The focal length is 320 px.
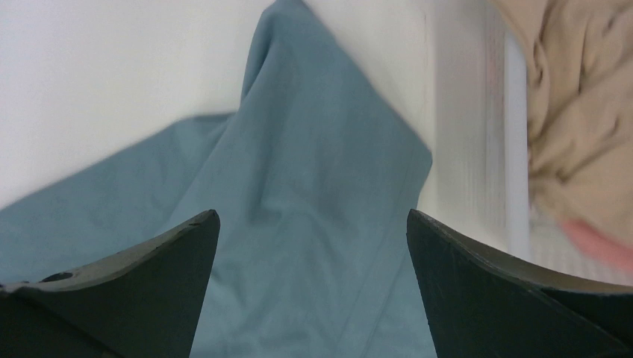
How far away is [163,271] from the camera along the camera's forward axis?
95 mm

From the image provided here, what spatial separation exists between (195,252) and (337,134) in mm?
212

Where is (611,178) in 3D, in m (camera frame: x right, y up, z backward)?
(0.197, 0.001, -0.212)

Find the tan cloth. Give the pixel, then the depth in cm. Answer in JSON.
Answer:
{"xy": [575, 112], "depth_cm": 21.2}

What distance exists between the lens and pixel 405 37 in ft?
1.054

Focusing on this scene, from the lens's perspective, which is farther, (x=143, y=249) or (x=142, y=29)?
(x=142, y=29)

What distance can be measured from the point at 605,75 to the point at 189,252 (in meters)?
0.272

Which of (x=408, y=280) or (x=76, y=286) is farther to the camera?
(x=408, y=280)

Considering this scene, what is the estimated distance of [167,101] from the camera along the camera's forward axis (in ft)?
1.029

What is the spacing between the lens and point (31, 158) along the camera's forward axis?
1.011 feet

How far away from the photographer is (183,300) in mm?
109

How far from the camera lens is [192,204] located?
0.303 m

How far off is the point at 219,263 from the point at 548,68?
11.89 inches

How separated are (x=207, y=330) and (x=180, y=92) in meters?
0.226

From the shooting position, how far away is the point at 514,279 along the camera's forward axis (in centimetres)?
7.1

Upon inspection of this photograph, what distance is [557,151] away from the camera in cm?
21.7

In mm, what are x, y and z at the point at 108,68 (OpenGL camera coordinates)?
(-205, 112, -318)
